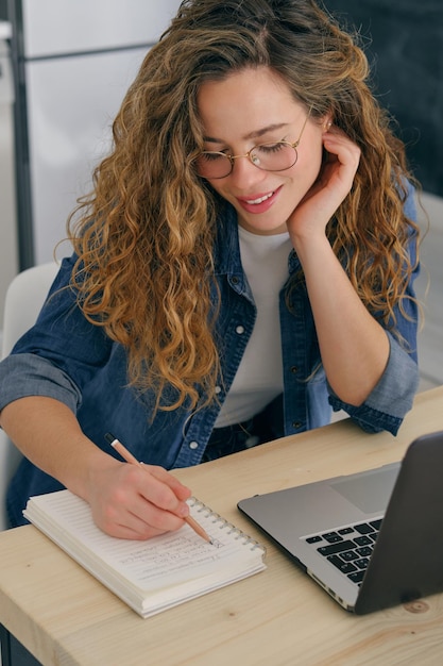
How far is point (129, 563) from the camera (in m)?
1.654
